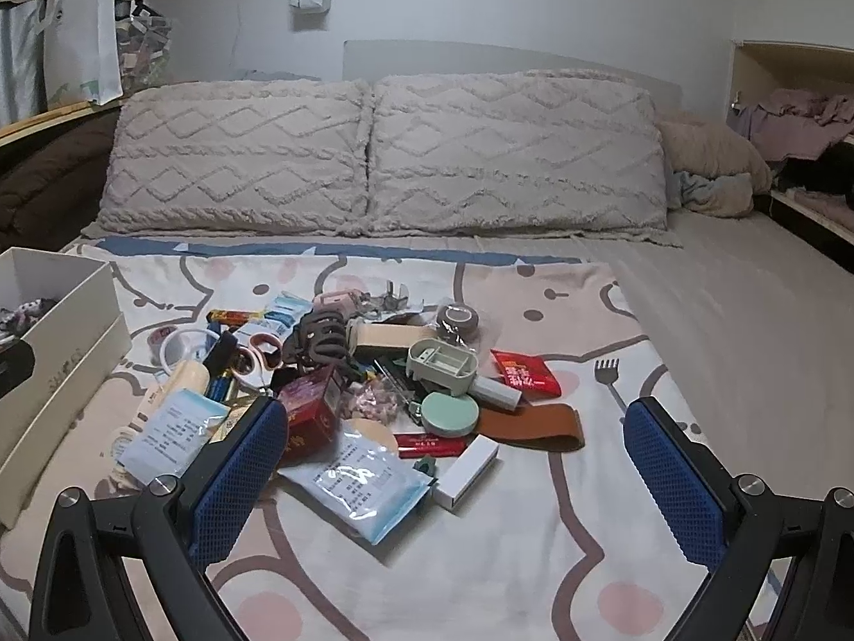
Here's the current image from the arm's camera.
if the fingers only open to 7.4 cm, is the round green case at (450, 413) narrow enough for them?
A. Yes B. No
A.
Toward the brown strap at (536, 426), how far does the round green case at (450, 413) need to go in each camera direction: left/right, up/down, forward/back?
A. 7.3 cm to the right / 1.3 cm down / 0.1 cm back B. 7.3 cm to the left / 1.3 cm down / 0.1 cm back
A.
